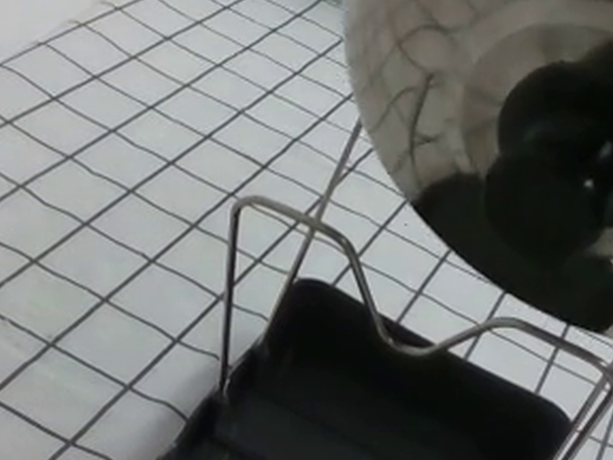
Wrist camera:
Prompt: From the camera's point of view, is the spot at pixel column 603, row 290 more than 50 centimetres away? Answer yes or no.
Response: No.

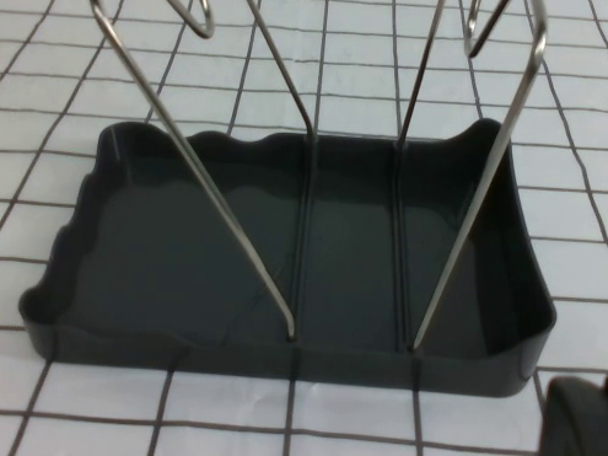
Prompt: From the camera's point of view, is the rack located at column 279, row 350 more than 14 centimetres away? Answer yes or no.
Response: Yes.

